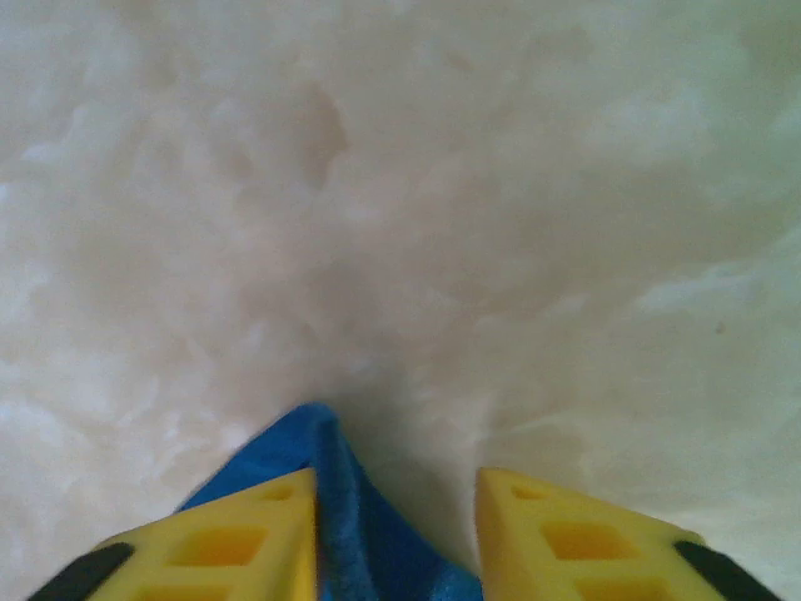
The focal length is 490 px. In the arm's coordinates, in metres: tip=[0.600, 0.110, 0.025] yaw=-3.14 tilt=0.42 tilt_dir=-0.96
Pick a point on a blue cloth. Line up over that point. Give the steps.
Blue cloth: pixel (377, 557)
Where the gripper would land: (413, 473)
Gap right in the image: about -0.004 m
Gap up in the image: about -0.011 m
Image right, in the arm's axes = (cos(yaw), sin(yaw)) = (cos(-3.14), sin(-3.14)) = (-1.000, -0.002)
Image up, in the arm's axes = (-sin(yaw), cos(yaw)) = (0.002, -1.000)
Move = gap right * image right + gap up * image up = -0.004 * (-1.000, -0.002) + (-0.011) * (0.002, -1.000) = (0.004, 0.011) m
New position = tip + move = (0.600, 0.110) + (0.004, 0.011) = (0.604, 0.121) m
Length of the move = sqrt(0.004^2 + 0.011^2) = 0.012 m
Lined up already (within 0.02 m)? 0.012 < 0.02, so yes
